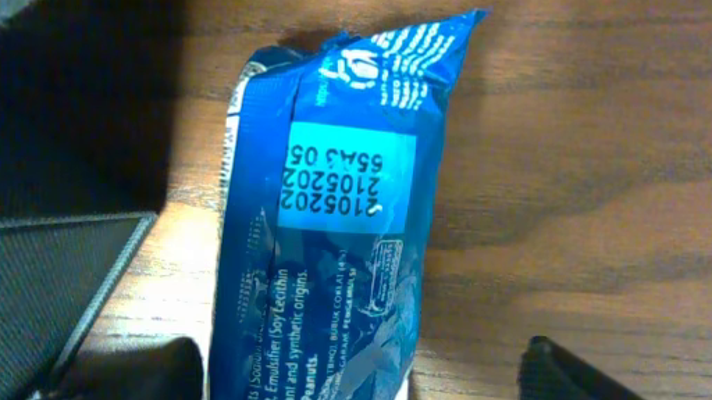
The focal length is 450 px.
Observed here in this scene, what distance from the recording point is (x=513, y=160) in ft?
0.371

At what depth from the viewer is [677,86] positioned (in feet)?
0.360

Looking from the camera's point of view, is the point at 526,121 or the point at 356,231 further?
the point at 526,121

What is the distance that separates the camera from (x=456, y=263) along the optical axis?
115 mm

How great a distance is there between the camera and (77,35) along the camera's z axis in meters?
0.122

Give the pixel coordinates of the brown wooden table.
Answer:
(611, 170)

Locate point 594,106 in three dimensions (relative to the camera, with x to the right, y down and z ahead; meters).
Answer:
(0.059, -0.023, 0.111)

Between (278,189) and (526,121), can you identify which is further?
(526,121)

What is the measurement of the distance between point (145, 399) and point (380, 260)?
0.044 m

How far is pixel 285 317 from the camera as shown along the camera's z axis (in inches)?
2.90

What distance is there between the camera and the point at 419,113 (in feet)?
0.249

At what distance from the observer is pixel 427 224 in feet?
0.289

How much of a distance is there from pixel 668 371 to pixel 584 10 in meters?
0.092

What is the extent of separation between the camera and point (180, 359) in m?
0.083

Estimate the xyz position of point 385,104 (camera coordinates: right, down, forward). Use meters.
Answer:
(0.005, -0.015, 0.073)

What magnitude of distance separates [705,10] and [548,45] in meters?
0.038

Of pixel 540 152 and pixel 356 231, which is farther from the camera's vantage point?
pixel 540 152

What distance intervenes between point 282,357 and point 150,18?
97 millimetres

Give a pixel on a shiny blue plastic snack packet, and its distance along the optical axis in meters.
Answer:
[331,239], 0.073 meters
